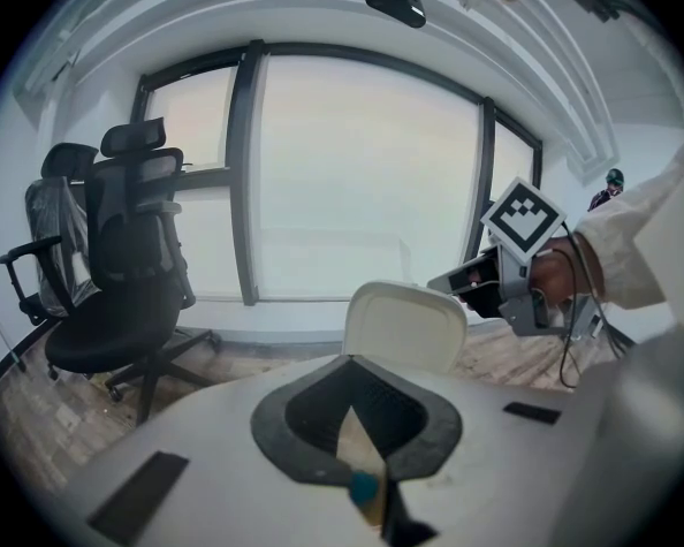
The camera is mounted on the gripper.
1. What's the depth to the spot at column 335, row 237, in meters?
1.101 m
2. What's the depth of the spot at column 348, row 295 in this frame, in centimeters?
127.0 cm
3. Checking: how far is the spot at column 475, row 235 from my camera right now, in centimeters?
114.2 cm
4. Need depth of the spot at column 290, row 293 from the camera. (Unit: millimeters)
1207 mm
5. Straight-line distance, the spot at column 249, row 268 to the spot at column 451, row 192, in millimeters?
1500 mm
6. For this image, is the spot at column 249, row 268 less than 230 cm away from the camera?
Yes
